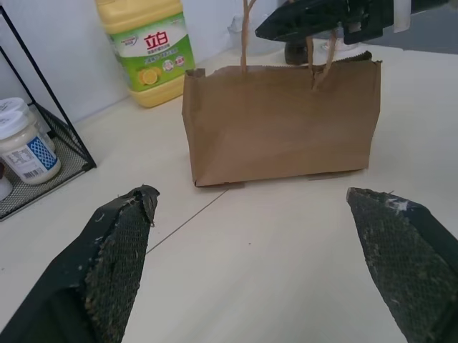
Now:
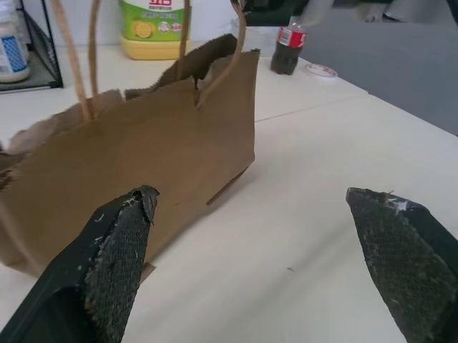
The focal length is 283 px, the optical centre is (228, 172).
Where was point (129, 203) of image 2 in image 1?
on the gripper
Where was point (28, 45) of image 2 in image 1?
[49, 133]
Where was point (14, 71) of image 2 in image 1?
[48, 168]
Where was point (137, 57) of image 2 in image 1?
[152, 105]
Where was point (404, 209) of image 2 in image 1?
on the gripper
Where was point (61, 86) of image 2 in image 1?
[94, 165]
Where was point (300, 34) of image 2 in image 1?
hidden
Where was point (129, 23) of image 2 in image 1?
[134, 76]
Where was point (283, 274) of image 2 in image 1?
hidden
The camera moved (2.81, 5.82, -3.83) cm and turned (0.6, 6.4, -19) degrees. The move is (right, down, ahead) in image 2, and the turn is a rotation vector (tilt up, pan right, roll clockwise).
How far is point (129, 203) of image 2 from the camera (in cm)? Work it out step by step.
In image 1: it moves with the camera, so can't triangulate
Depth: about 8.2 cm
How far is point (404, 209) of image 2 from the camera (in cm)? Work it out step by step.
In image 1: it moves with the camera, so can't triangulate
Depth: about 7.5 cm
